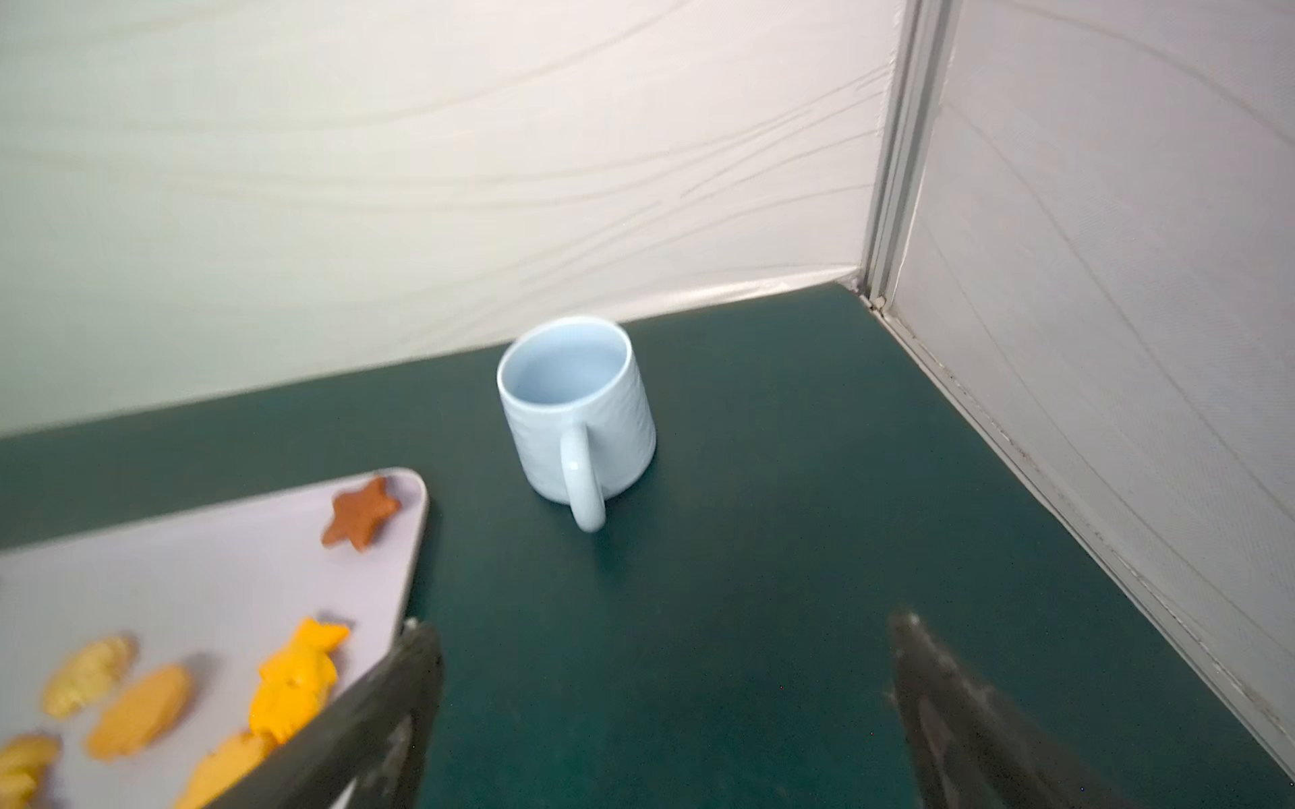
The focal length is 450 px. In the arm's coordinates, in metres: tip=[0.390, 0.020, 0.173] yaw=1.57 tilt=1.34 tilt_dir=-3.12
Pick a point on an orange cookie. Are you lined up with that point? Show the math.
Orange cookie: at (361, 510)
Where the gripper would land if lowered straight down: below the image
Offset right in the image ≈ -0.229 m
Offset up in the image ≈ 0.155 m
Image right, in the arm's axes = (cos(yaw), sin(yaw)) = (cos(1.57), sin(1.57)) = (0.001, 1.000)
Image up, in the arm's axes = (-sin(yaw), cos(yaw)) = (-1.000, 0.001)
Move = offset right × image right + offset up × image up = -0.229 × (0.001, 1.000) + 0.155 × (-1.000, 0.001) = (-0.155, -0.229) m
Target = tip + move = (0.390, 0.020) + (-0.155, -0.229) = (0.235, -0.209) m
Distance to move = √((-0.155)² + (-0.229)²) = 0.277 m
Lined up (within 0.02 m)? 0.277 ≥ 0.02, so no
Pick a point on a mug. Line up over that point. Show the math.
Mug: at (568, 380)
Where the gripper would land if lowered straight down: below the image
Offset right in the image ≈ -0.084 m
Offset up in the image ≈ 0.232 m
Image right, in the arm's axes = (cos(yaw), sin(yaw)) = (cos(1.57), sin(1.57)) = (0.001, 1.000)
Image up, in the arm's axes = (-sin(yaw), cos(yaw)) = (-1.000, 0.001)
Move = offset right × image right + offset up × image up = -0.084 × (0.001, 1.000) + 0.232 × (-1.000, 0.001) = (-0.232, -0.084) m
Target = tip + move = (0.390, 0.020) + (-0.232, -0.084) = (0.158, -0.064) m
Distance to move = √((-0.232)² + (-0.084)²) = 0.247 m
Lined up before moving (within 0.02 m)? 0.247 ≥ 0.02, so no
